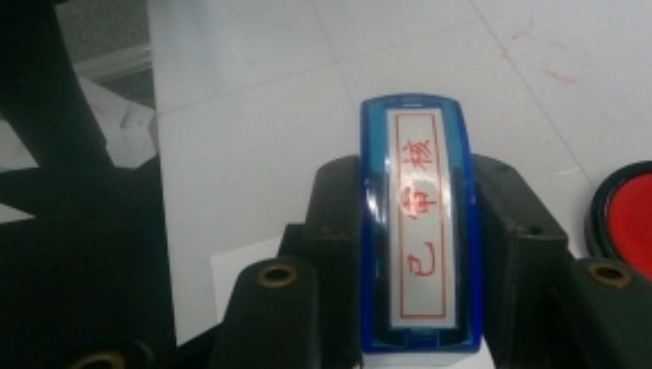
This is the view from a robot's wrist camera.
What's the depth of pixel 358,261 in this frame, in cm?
around 7.7 cm
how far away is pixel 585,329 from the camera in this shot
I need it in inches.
around 2.4 in
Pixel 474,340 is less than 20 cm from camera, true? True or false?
true
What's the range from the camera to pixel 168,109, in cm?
around 29.0 cm
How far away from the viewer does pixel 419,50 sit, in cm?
around 28.1 cm
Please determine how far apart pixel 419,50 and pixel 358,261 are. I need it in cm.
around 22.8 cm
